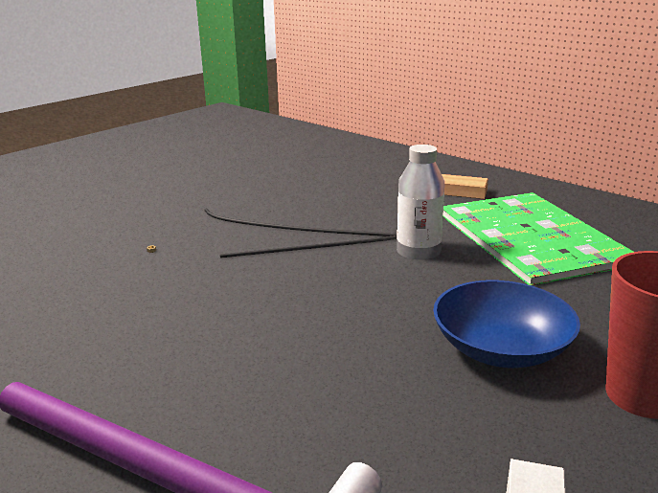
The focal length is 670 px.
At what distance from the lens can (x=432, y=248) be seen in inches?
30.17

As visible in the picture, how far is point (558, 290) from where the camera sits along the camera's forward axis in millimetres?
700

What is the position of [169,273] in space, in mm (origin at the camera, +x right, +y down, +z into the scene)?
(-179, 30, 750)

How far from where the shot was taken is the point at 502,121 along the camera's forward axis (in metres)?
1.23

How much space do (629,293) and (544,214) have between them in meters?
0.38

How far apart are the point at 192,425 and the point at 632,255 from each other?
37.0 centimetres

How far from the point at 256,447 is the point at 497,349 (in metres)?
0.23

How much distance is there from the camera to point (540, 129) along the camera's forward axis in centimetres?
118.3

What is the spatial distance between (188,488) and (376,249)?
0.42 m

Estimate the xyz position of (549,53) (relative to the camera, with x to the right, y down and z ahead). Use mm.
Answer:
(372, -326, 1126)

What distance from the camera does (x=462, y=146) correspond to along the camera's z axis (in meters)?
1.31

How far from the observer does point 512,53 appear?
117.0 cm

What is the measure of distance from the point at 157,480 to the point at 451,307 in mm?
310

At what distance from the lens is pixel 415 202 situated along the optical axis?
0.74m

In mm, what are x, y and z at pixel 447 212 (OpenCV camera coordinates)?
(154, -45, 868)

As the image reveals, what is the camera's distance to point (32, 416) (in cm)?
50.7

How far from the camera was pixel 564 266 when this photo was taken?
2.381 ft
